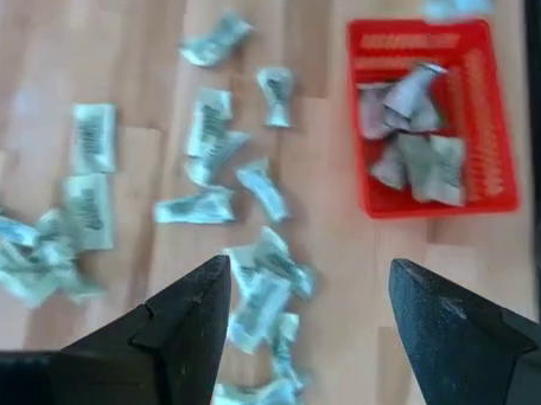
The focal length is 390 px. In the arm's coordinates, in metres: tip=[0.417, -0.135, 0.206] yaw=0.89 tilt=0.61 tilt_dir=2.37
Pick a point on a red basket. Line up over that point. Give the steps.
Red basket: pixel (390, 44)
Going straight down, the gripper lands at: (279, 301)
Offset right in the image ~ 0.087 m
Offset up in the image ~ 0.199 m
Image right, in the arm's axes = (cos(yaw), sin(yaw)) = (cos(0.89), sin(0.89)) = (0.629, 0.777)
Image up, in the arm's axes = (-sin(yaw), cos(yaw)) = (-0.777, 0.629)
Move = offset right * image right + offset up * image up = 0.087 * (0.629, 0.777) + 0.199 * (-0.777, 0.629) = (-0.100, 0.193) m
New position = tip + move = (0.417, -0.135) + (-0.100, 0.193) = (0.317, 0.058) m
Length of the move = sqrt((-0.100)**2 + 0.193**2) = 0.217 m
Lined up before the move (within 0.02 m)? 0.217 >= 0.02, so no
